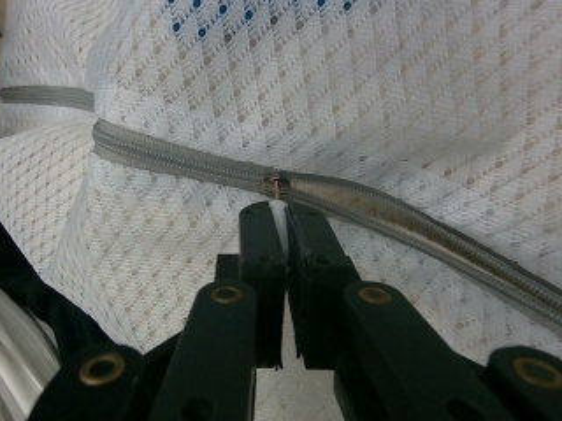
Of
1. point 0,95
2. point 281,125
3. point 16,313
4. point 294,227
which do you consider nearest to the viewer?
point 294,227

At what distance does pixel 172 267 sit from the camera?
0.156 metres

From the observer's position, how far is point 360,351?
0.063 metres

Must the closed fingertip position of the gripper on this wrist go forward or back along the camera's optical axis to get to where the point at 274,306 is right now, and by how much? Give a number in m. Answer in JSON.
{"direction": "back", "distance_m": 0.034}

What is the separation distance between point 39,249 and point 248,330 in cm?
17.8

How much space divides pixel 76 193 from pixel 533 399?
18.3cm

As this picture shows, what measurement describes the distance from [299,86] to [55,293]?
0.253 meters

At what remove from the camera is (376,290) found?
7.3cm

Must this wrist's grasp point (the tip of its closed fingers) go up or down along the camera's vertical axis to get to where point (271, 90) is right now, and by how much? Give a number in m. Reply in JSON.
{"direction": "up", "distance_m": 0.044}

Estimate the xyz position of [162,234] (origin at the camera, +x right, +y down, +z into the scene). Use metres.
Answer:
(-0.050, 0.010, 0.155)

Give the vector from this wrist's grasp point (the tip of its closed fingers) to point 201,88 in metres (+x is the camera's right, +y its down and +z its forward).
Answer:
(-0.026, -0.049, 0.019)

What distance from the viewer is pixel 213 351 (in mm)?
56

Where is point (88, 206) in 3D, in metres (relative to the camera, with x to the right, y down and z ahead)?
(-0.087, -0.002, 0.164)

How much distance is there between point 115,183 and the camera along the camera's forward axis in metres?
0.159

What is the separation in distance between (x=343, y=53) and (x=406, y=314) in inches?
3.11

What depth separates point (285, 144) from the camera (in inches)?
4.98

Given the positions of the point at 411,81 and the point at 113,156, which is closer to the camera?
the point at 411,81

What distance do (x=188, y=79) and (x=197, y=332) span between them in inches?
4.08

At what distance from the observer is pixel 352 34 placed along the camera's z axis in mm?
111

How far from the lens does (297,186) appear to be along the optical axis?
0.130 m

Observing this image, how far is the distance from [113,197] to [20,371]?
0.170 meters

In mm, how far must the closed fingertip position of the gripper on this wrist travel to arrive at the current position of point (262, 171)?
29

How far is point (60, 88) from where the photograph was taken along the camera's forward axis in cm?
21.4

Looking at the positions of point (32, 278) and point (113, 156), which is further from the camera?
point (32, 278)

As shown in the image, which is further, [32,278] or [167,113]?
[32,278]

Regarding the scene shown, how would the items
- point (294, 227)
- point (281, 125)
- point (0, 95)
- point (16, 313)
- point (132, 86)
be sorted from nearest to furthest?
point (294, 227) < point (281, 125) < point (132, 86) < point (0, 95) < point (16, 313)

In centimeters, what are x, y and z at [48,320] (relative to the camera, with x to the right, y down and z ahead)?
(-17.7, 8.3, 27.3)
